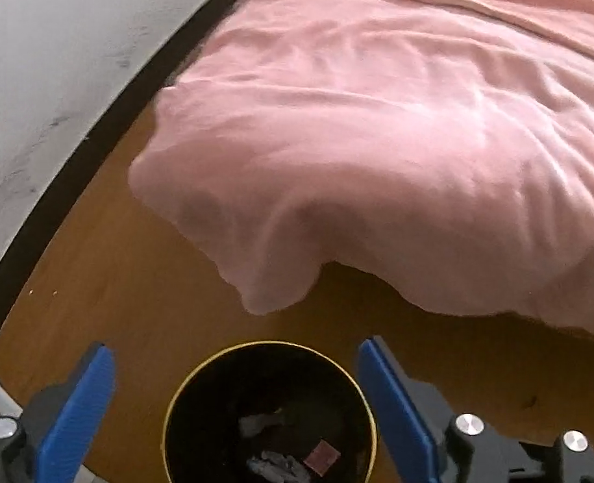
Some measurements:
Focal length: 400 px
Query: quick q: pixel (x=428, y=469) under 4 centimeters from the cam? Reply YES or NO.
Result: NO
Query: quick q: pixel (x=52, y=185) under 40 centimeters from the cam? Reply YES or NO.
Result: NO
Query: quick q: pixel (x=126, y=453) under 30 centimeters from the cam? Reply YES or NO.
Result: NO
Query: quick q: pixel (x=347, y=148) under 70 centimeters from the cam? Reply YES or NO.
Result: YES
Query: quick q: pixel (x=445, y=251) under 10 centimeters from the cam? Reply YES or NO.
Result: NO
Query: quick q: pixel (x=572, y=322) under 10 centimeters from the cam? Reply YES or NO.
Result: NO
